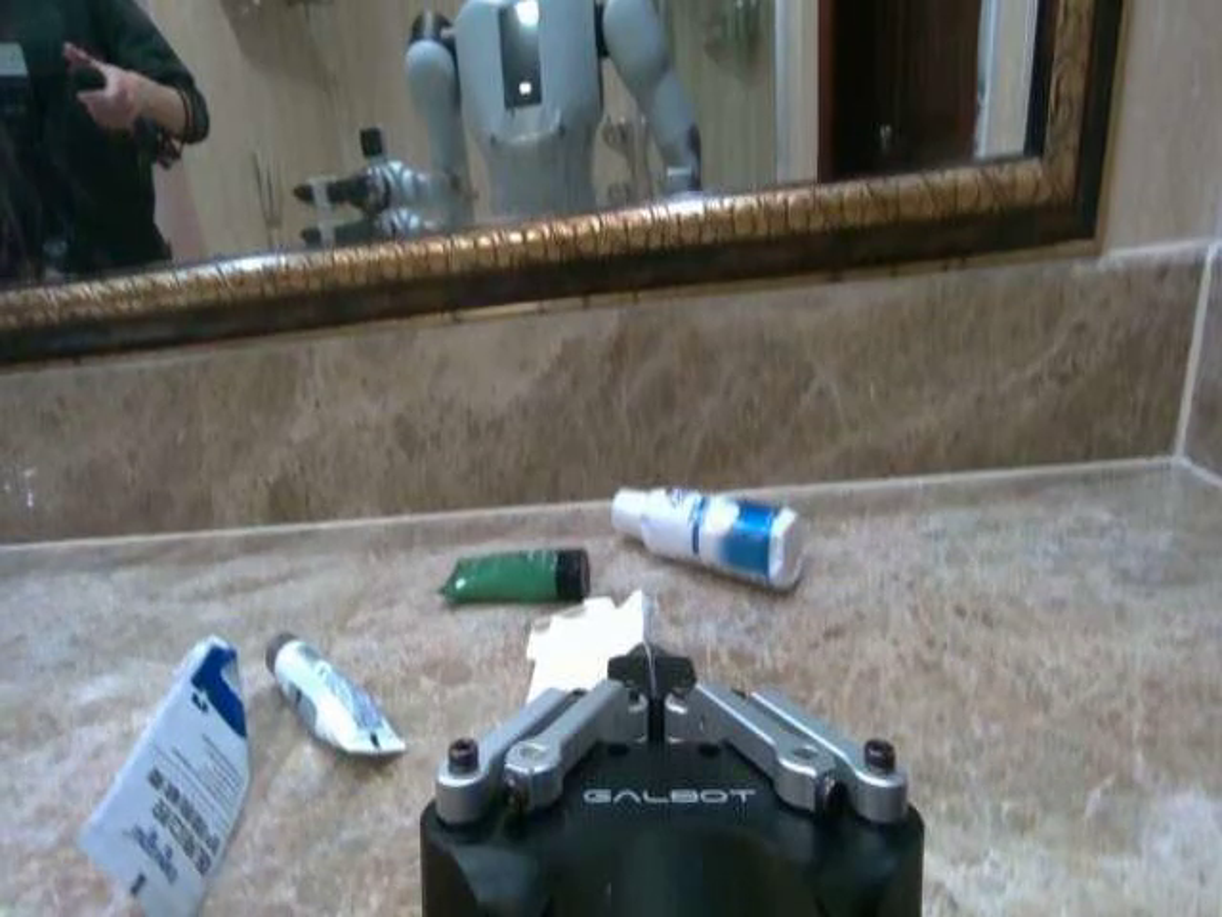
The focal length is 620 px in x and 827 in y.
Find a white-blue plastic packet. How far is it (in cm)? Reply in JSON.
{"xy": [176, 772], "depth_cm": 27.0}
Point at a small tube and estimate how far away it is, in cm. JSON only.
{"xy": [329, 694], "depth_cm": 32.7}
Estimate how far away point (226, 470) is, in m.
0.557
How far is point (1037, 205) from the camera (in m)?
0.424
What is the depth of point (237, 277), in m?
0.511
